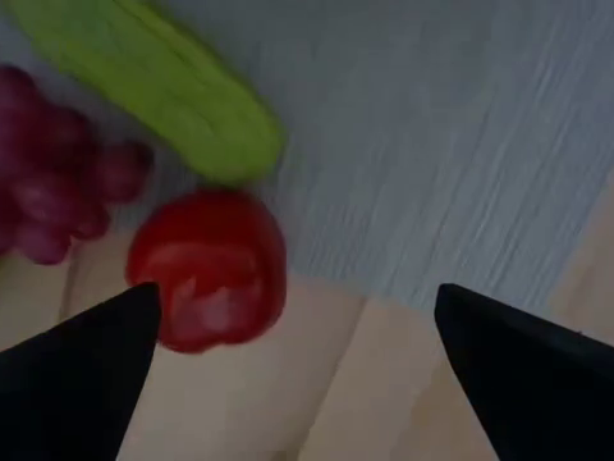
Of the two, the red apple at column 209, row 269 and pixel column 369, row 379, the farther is pixel column 369, row 379.
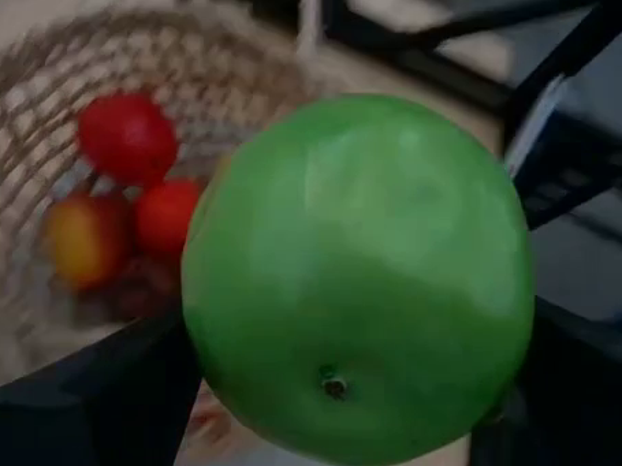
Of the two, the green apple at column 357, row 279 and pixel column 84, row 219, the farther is pixel column 84, row 219.
